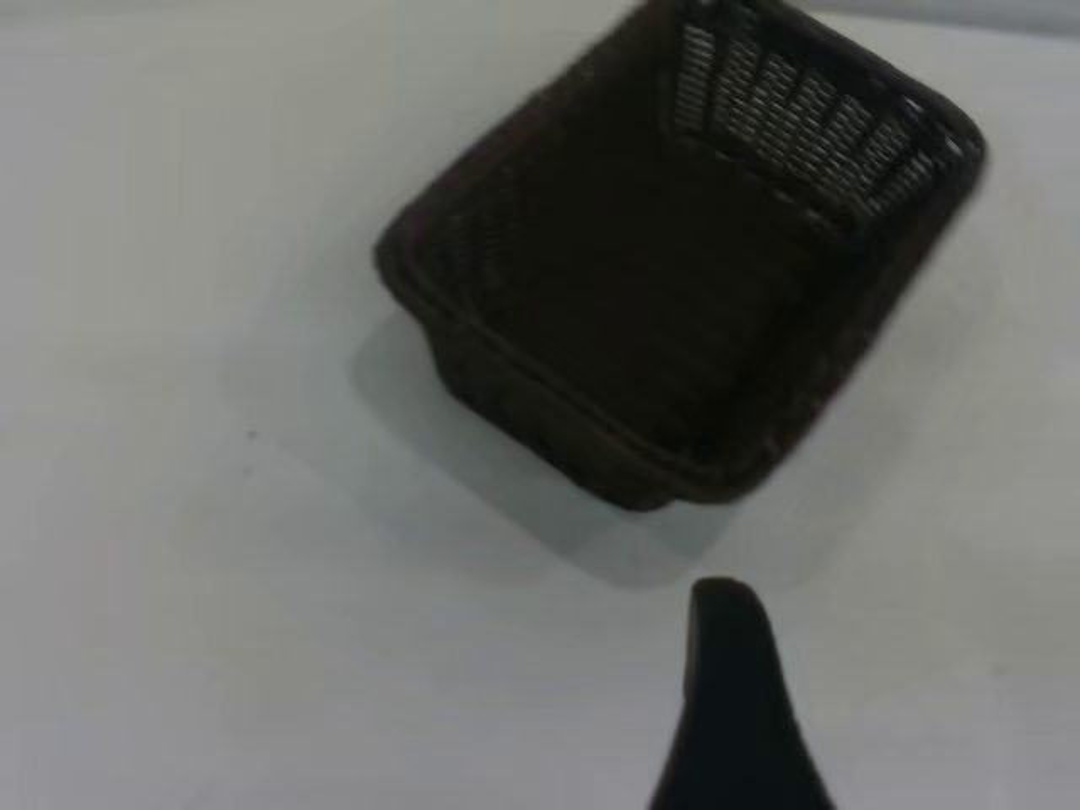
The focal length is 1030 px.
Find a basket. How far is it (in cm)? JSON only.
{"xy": [650, 274], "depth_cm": 55.1}
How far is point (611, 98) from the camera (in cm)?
52.8
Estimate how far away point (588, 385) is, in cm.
51.2
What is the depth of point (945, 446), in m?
0.549
